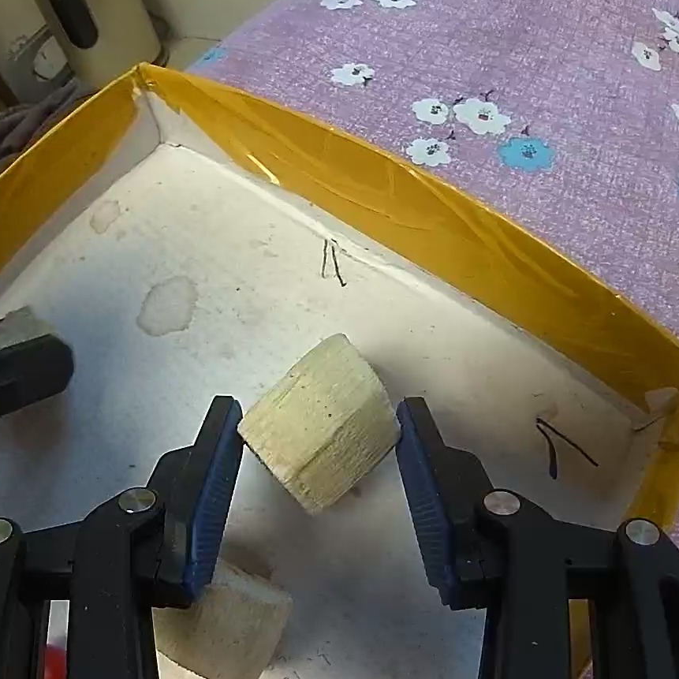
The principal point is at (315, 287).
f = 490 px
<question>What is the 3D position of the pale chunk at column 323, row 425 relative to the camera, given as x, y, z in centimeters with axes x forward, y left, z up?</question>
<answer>[10.0, -0.2, -3.0]</answer>
